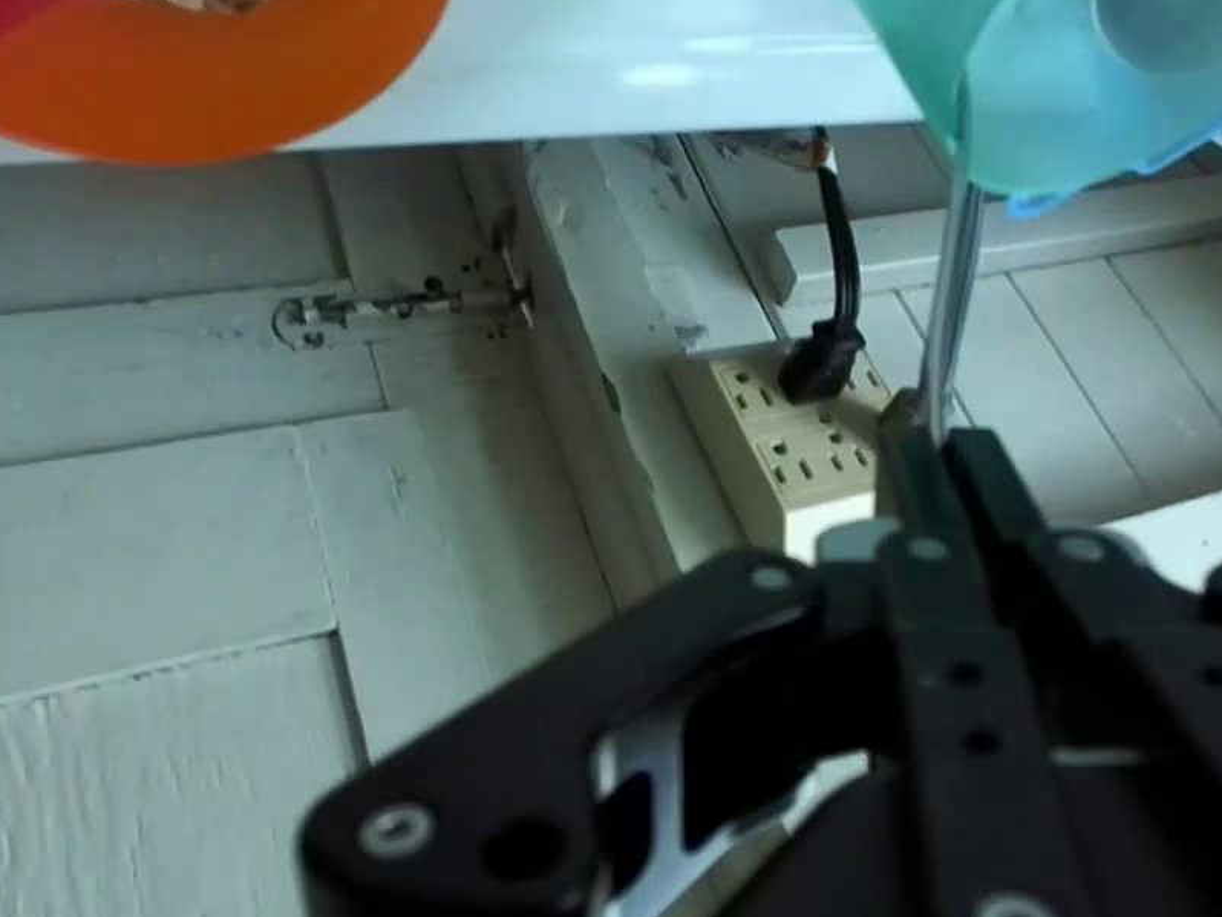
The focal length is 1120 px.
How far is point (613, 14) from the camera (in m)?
0.34
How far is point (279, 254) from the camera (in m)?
0.57
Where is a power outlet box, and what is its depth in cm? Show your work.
Pixel: (792, 453)
Edges: (717, 472), (890, 387)
Size in pixels = sqrt((890 - 717)^2 + (472 - 387)^2) = 193 px
True size: about 8.8 cm
Depth = focal length * true size / size in pixels = 1120 * 8.8 / 193 = 51.1 cm
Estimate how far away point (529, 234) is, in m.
0.57
